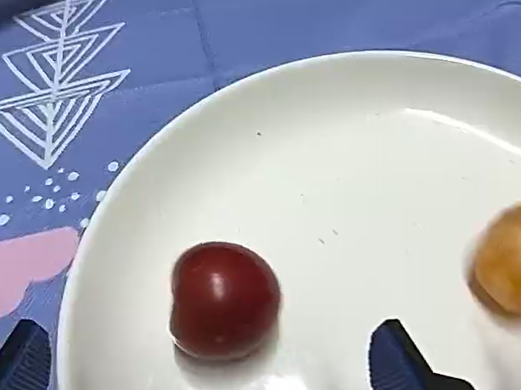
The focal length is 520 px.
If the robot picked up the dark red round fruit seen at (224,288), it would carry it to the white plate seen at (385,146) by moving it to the right in the frame.
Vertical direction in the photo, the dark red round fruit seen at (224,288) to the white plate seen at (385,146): up.
